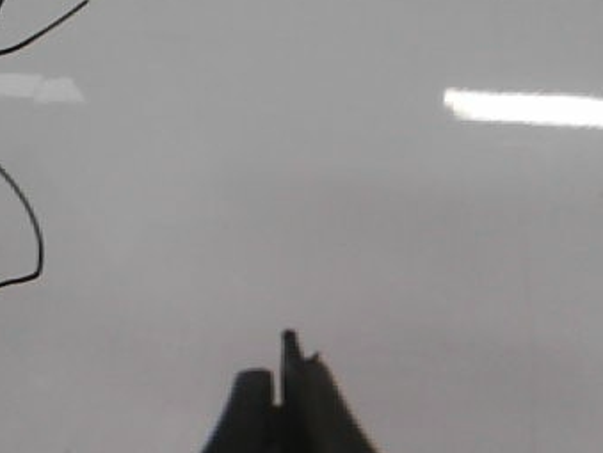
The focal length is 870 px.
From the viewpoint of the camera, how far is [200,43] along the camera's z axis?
369 mm

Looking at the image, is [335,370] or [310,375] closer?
[310,375]

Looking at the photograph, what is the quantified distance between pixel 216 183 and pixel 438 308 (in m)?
0.106

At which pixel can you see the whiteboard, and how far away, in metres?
[507,375], 0.351 metres

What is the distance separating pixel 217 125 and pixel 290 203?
0.046m

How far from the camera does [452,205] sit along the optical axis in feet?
1.149

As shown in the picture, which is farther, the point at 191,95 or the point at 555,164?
the point at 191,95

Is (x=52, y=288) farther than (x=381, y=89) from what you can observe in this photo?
Yes

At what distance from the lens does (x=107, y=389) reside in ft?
1.284

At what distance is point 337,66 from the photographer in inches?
14.03

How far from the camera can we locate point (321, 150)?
0.361 metres

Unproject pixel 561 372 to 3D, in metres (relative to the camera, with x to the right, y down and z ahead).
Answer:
(0.100, 0.056, 0.346)

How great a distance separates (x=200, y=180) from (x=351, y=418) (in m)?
0.281

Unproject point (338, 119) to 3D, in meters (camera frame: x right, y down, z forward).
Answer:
(0.015, -0.044, 0.358)

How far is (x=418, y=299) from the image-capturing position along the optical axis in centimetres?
35.6

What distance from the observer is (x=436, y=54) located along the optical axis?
1.138 feet

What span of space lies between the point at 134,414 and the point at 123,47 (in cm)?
16.2

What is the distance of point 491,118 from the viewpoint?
0.344 metres
